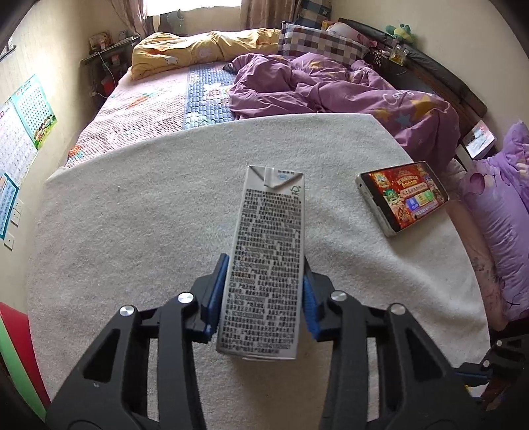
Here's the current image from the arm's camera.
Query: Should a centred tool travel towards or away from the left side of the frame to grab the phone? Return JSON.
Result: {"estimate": "away from"}
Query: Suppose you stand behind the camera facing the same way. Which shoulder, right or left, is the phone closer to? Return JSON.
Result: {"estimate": "right"}
